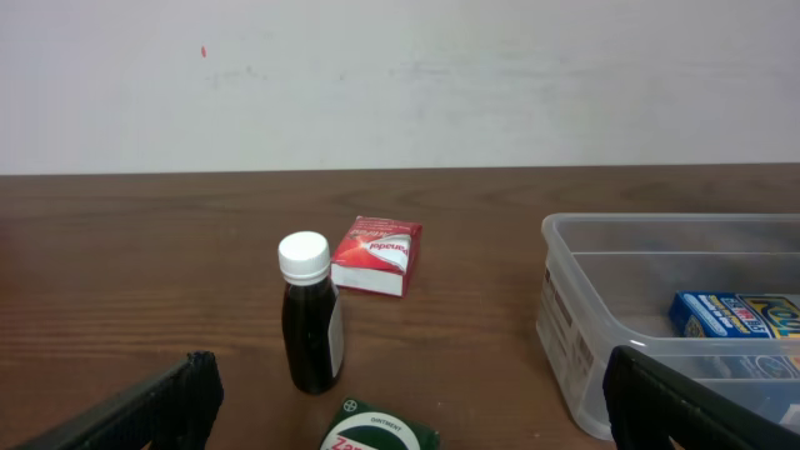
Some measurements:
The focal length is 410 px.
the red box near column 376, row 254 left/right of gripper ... left
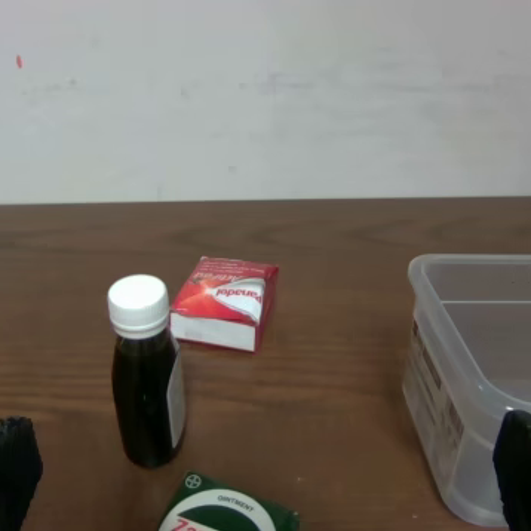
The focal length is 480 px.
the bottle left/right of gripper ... left
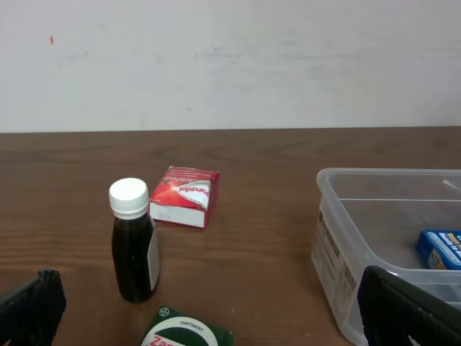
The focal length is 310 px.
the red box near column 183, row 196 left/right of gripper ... left
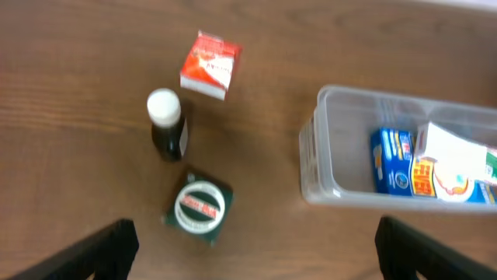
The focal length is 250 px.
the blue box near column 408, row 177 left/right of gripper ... right
